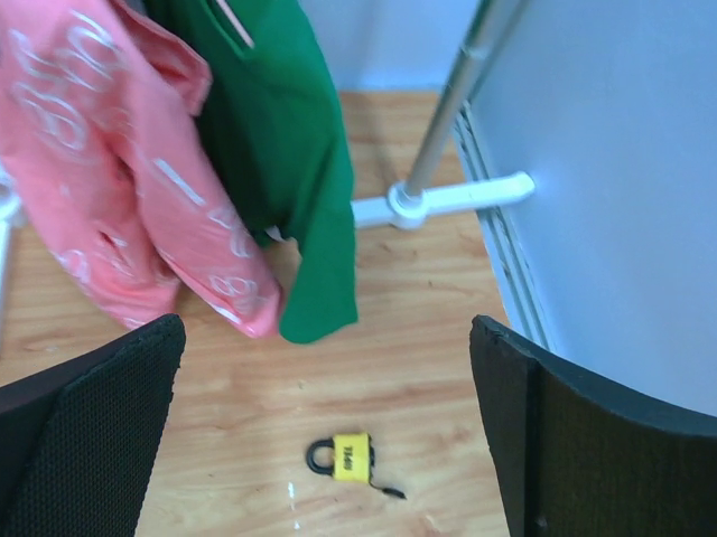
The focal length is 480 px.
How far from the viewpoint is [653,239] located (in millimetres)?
492

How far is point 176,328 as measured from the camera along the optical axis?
0.14 metres

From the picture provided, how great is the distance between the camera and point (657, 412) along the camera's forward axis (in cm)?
7.9

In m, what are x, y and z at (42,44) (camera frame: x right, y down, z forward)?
(-0.144, -0.102, 0.213)

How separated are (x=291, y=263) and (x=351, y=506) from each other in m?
0.27

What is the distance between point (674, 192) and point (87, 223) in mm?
529

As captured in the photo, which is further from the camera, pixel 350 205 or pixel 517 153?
pixel 517 153

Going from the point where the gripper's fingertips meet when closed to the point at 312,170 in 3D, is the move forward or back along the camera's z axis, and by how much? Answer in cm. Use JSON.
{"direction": "forward", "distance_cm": 14.3}

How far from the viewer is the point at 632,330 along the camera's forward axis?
53.0 centimetres

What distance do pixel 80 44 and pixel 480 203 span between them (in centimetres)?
53.6

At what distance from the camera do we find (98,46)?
0.21 m

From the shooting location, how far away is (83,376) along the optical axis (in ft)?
0.31

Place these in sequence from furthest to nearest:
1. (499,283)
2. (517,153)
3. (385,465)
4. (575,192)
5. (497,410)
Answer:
(517,153) → (499,283) → (575,192) → (385,465) → (497,410)

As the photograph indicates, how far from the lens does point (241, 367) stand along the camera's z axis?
521mm

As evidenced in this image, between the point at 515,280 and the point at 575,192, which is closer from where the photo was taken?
the point at 575,192

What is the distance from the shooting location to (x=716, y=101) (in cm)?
41.6

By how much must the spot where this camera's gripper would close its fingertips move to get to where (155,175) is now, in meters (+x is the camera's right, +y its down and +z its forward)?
(-0.108, -0.073, 0.126)

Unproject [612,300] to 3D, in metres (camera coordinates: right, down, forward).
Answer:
(0.289, 0.036, 0.554)

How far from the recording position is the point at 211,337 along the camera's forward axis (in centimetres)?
52.9

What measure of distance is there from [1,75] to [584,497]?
0.32 metres

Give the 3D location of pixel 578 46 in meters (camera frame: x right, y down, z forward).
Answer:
(0.254, -0.257, 0.558)

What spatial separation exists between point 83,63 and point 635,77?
49.9 centimetres

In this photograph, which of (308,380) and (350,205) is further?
(308,380)

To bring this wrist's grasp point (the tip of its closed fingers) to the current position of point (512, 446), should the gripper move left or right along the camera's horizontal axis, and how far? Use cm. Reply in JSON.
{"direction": "right", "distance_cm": 4.6}

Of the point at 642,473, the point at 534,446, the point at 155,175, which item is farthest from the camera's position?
the point at 155,175

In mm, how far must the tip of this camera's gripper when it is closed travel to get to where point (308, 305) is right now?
243

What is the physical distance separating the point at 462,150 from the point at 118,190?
54.1cm
